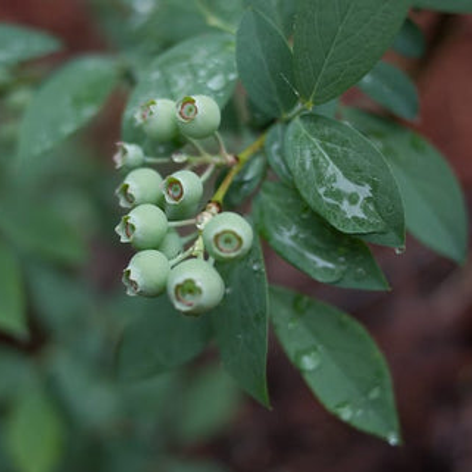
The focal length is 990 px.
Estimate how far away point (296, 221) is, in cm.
17.9
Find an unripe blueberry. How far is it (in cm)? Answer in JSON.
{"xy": [194, 287], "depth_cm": 15.9}
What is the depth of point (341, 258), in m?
0.17
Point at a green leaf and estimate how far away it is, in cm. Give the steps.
Pixel: (244, 322)
Opposite edges: (252, 396), (256, 236)
Size in pixels = sqrt((256 - 252)^2 + (396 - 236)^2) = 160 px
Real size ≈ 2.8 cm
Distance = focal length * real size / size in pixels = 990 * 2.8 / 160 = 17.3 cm
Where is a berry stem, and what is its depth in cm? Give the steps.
Pixel: (238, 168)
Opposite edges: (213, 200), (265, 133)
Size in pixels = sqrt((265 - 213)^2 + (200 - 133)^2) = 85 px
Real size ≈ 1.6 cm
Distance = focal length * real size / size in pixels = 990 * 1.6 / 85 = 18.6 cm
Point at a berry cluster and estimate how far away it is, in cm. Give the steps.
Pixel: (177, 209)
Opposite edges: (171, 100), (184, 313)
Size in pixels = sqrt((184 - 171)^2 + (313 - 100)^2) = 213 px
Real size ≈ 3.6 cm
Distance = focal length * real size / size in pixels = 990 * 3.6 / 213 = 16.7 cm
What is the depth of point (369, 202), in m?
0.16
